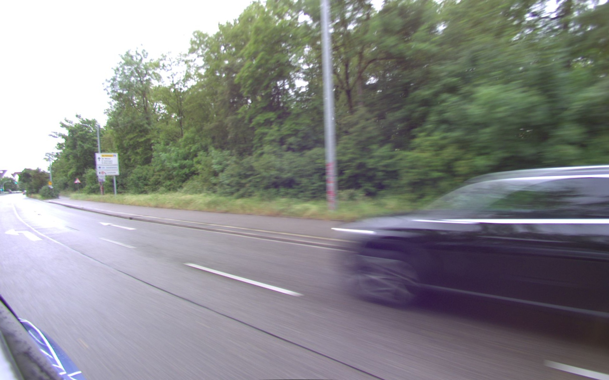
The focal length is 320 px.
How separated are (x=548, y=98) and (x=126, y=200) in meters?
30.8

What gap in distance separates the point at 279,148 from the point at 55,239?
418 inches

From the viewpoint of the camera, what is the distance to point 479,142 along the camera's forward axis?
33.7 ft

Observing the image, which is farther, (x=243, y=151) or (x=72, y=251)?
(x=243, y=151)

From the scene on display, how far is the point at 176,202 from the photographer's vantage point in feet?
66.8

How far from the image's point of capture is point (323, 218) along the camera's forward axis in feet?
39.0

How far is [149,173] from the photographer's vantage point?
3069cm

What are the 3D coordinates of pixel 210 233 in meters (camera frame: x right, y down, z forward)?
(-3.03, 1.46, 10.73)

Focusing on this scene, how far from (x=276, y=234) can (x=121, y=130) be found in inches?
1463

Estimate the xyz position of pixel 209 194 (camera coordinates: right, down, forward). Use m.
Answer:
(-5.64, 0.35, 19.85)

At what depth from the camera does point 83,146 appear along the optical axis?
6600 centimetres

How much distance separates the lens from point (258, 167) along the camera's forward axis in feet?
54.5

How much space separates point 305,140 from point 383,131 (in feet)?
16.9

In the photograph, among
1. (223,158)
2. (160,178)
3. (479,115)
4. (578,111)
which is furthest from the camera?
(160,178)

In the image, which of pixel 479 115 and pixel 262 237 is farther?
pixel 479 115

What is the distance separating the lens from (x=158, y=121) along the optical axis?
43.2m

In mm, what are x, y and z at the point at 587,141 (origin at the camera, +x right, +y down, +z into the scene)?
(8885, -1427, 9757)

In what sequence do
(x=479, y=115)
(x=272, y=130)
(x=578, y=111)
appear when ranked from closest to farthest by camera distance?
(x=578, y=111), (x=479, y=115), (x=272, y=130)

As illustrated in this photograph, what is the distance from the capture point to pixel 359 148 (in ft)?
44.6

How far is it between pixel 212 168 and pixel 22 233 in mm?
10731

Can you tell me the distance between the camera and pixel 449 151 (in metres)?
10.9

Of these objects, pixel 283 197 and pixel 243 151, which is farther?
pixel 243 151

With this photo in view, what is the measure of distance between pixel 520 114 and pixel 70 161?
3541 inches
